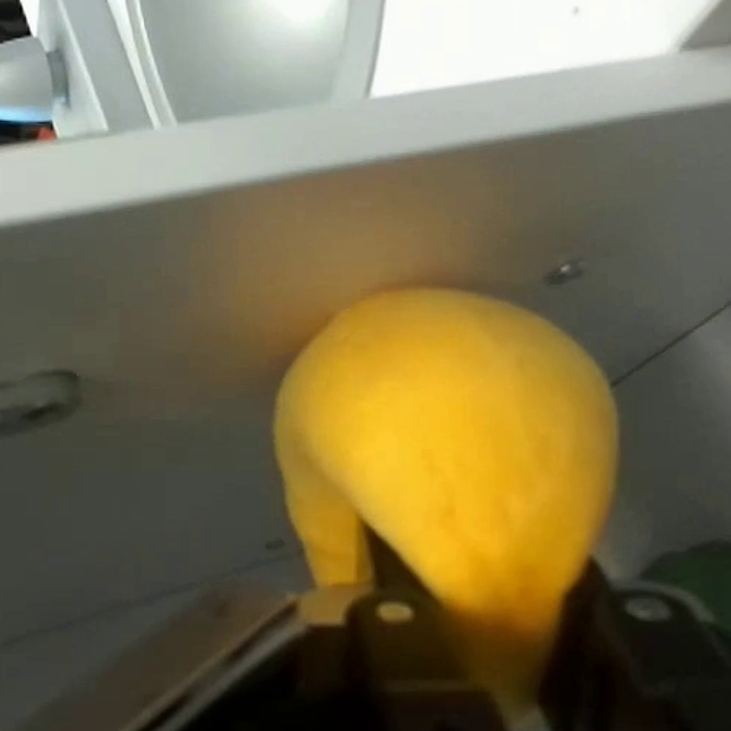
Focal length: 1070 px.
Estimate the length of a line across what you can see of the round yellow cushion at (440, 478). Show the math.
Physical size ≈ 5.2 cm
Edge pixels: (273, 414), (597, 539)
Apparent size = √((597 - 273)² + (539 - 414)²) = 347 px
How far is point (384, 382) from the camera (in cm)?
14.9
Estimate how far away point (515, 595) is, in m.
0.132
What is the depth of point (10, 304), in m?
0.131
